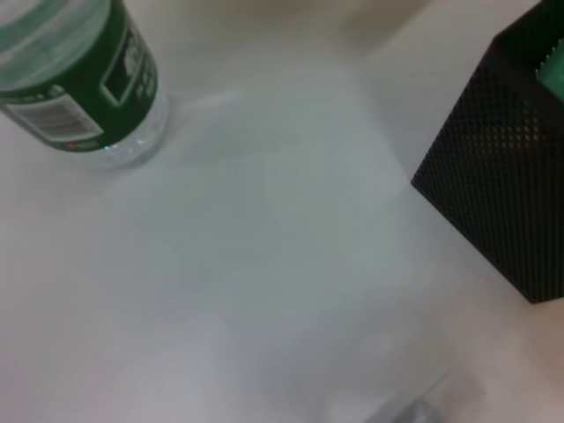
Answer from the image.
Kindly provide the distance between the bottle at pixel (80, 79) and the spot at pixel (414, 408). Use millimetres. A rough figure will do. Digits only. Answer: 169
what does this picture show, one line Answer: A close view of a white surface with a green-labelled container on one side and a black mesh holder on the other.
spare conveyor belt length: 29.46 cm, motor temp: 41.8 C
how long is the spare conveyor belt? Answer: 29.46 cm
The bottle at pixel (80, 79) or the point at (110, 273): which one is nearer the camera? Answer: bottle at pixel (80, 79)
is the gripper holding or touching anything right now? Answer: No, nothing appears to be held or touched by the gripper.
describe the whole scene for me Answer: A white surface is seen from above, mostly empty in the middle. A clear container with a green label and a barcode is at the top left, and a black mesh holder with something green inside is at the right. A blurry, clear or greyish object pokes in at the bottom edge.
